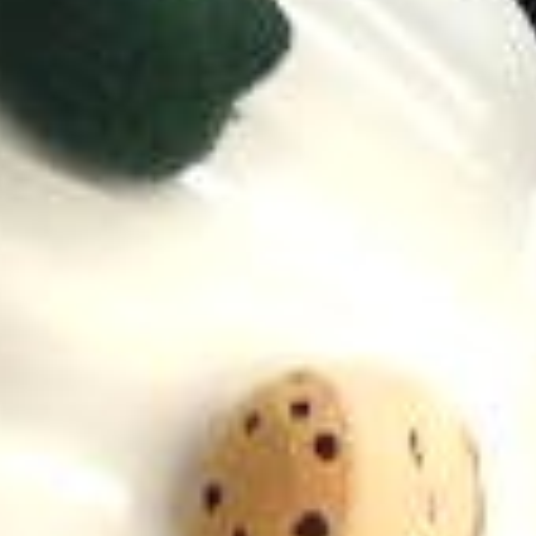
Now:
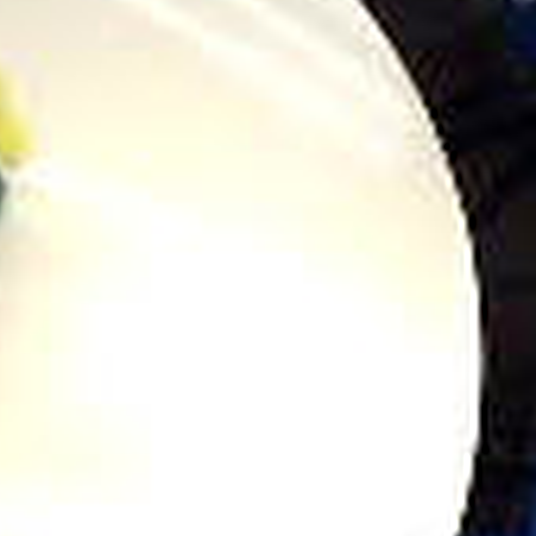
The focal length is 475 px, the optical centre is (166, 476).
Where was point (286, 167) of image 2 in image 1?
[459, 121]
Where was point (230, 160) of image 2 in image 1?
[416, 103]
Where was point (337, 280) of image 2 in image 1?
[499, 234]
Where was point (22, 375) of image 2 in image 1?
[243, 247]
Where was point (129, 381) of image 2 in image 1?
[337, 278]
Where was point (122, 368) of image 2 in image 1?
[332, 265]
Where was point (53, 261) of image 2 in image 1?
[274, 149]
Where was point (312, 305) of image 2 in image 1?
[481, 251]
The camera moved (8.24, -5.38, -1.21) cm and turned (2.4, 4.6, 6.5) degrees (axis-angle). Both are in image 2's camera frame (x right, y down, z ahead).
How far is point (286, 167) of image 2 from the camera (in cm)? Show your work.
Match in image 1: (459, 121)
Lens distortion: too large to triangulate
Depth ≈ 31.6 cm
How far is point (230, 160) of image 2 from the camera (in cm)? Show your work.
Match in image 1: (416, 103)
Lens distortion: too large to triangulate
Depth ≈ 29.4 cm
